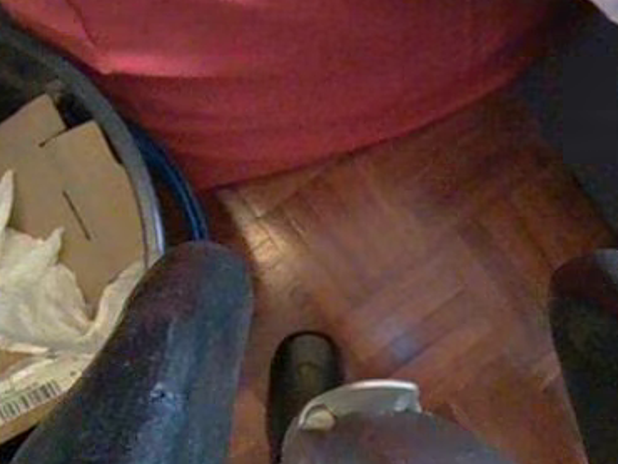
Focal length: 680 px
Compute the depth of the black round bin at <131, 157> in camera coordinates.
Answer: 37.9 cm
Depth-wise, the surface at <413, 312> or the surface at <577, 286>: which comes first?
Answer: the surface at <577, 286>
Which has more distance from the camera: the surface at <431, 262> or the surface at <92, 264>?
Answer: the surface at <431, 262>
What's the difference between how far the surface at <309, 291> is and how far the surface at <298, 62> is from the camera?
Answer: 21.4 cm
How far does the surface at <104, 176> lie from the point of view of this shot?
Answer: 44.7 cm
